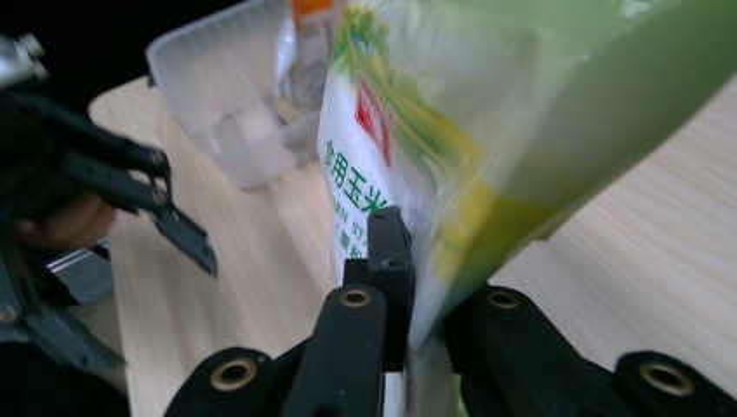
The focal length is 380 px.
how far the spot at <650, 277> from the spot at <251, 127>
Answer in centimeters.
36.1 cm.

The spot at <579, 119> and the spot at <308, 162>: which of them is farther from the lens?
The spot at <308, 162>.

I want the depth gap: how far behind the spot at <339, 105> is the spot at <650, 277> in centimeters?
8.0 cm.

Which is the more distant of the spot at <251, 127> and the spot at <315, 66>?
The spot at <251, 127>.

From the viewpoint of this shot, is the spot at <119, 108> under 88 cm away? Yes or no?
Yes.

